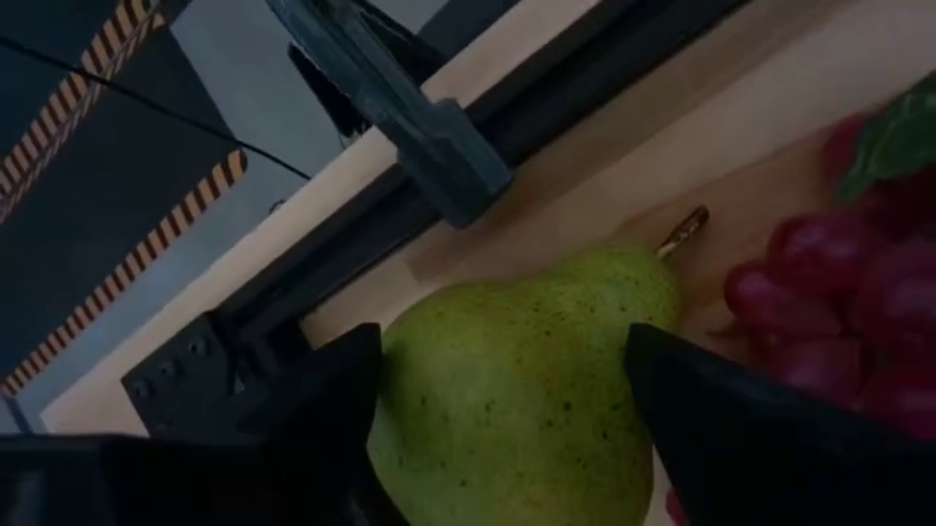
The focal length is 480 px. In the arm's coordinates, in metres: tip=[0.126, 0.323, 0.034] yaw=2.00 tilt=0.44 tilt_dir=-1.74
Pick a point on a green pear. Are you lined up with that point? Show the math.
Green pear: pixel (515, 383)
Where the gripper would land: (515, 350)
Offset right in the image: about 0.005 m
Offset up in the image: about -0.002 m
Image right, in the arm's axes = (cos(yaw), sin(yaw)) = (cos(2.00), sin(2.00)) = (-0.416, 0.909)
Image up, in the arm's axes = (-sin(yaw), cos(yaw)) = (-0.909, -0.416)
Move = offset right * image right + offset up * image up = 0.005 * (-0.416, 0.909) + (-0.002) * (-0.909, -0.416) = (0.000, 0.005) m
Target = tip + move = (0.126, 0.323) + (0.000, 0.005) = (0.126, 0.328) m
Distance to move = sqrt(0.000^2 + 0.005^2) = 0.005 m
Lined up (within 0.02 m)? 0.005 < 0.02, so yes
